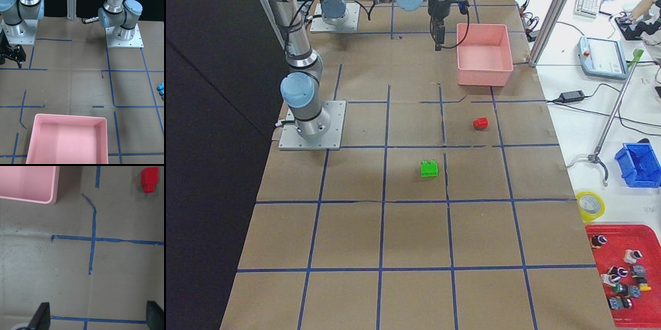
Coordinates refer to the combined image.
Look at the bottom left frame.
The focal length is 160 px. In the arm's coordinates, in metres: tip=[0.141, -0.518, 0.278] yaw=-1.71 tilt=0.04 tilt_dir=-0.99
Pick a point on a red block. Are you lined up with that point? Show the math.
Red block: pixel (149, 179)
Going straight down, the gripper lands at: (86, 260)
Gap right in the picture ≈ 0.154 m
Gap up in the picture ≈ 0.202 m
Picture right, in the arm's axes = (cos(yaw), sin(yaw)) = (cos(-1.71), sin(-1.71)) = (-0.139, -0.990)
Picture up, in the arm's axes = (-sin(yaw), cos(yaw)) = (0.990, -0.139)
Move = gap right × picture right + gap up × picture up = 0.154 × (-0.139, -0.990) + 0.202 × (0.990, -0.139) = (0.179, -0.181) m
Target = tip + move = (0.141, -0.518) + (0.179, -0.181) = (0.320, -0.699) m
Distance to move = √(0.179² + (-0.181)²) = 0.255 m
Lined up (within 0.02 m)? 0.255 ≥ 0.02, so no
